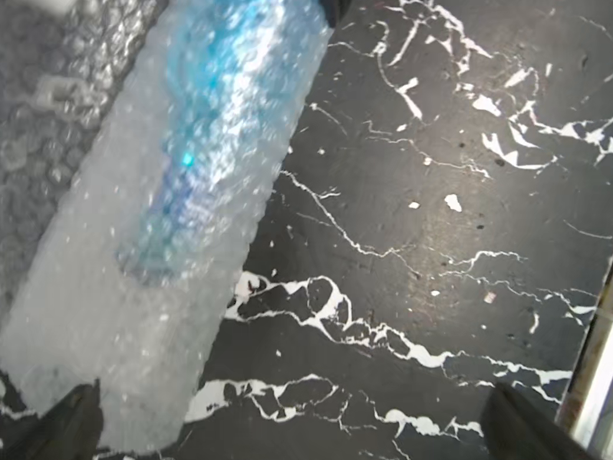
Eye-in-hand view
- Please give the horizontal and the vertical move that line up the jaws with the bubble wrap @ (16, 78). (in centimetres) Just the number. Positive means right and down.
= (-13.9, -4.2)
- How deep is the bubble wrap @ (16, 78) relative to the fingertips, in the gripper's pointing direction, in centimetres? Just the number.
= 13.6
